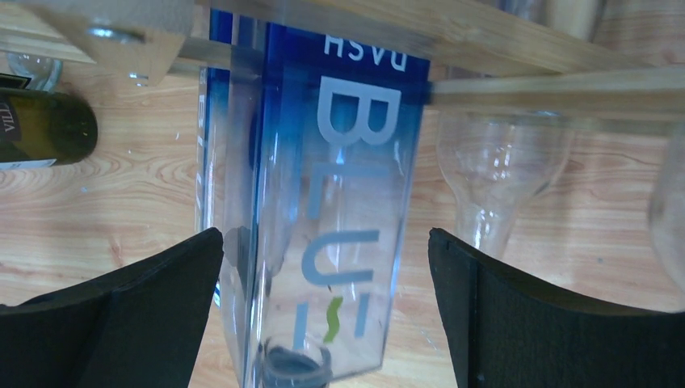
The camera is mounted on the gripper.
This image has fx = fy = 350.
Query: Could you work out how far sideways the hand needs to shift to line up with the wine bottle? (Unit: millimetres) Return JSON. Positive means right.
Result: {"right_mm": -261}
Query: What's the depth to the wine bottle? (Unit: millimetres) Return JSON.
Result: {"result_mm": 315}
